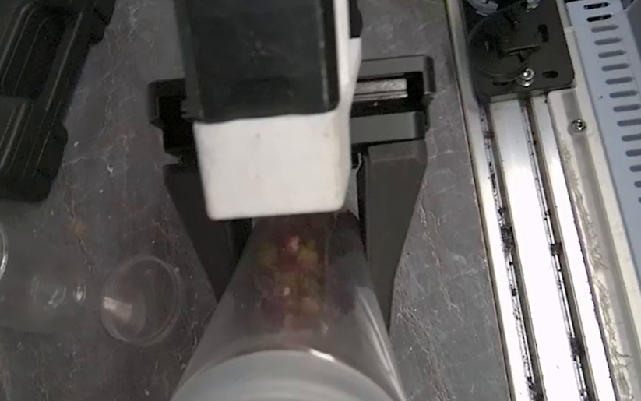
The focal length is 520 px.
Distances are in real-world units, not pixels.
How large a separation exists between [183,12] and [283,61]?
2.1cm

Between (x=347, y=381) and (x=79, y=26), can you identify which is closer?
(x=347, y=381)

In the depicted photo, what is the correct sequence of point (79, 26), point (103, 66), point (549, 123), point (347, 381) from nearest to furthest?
point (347, 381) < point (549, 123) < point (79, 26) < point (103, 66)

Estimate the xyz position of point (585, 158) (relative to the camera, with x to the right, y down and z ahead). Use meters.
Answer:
(0.188, -0.028, 0.390)

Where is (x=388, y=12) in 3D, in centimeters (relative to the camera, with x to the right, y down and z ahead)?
(5.7, -15.4, 45.9)

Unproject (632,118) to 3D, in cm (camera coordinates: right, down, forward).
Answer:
(22.2, -5.5, 39.4)

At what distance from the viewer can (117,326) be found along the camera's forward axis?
1.321ft

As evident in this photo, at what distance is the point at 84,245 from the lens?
16.97 inches

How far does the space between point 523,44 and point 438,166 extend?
0.109m

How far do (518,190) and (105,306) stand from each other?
329 mm

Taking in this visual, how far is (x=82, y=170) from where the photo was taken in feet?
1.500

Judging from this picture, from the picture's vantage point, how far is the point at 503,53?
412 millimetres

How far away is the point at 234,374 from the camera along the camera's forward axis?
0.082 metres

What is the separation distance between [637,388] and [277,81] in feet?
1.105

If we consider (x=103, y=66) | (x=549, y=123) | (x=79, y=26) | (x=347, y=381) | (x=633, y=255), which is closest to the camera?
(x=347, y=381)

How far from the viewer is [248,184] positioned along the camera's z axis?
4.24 inches

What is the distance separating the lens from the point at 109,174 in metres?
0.451

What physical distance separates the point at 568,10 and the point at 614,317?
0.226m

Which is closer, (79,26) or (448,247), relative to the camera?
(448,247)

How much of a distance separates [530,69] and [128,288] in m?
0.350

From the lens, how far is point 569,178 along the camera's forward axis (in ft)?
1.271

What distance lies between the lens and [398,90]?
0.593 feet

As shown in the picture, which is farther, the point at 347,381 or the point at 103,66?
the point at 103,66
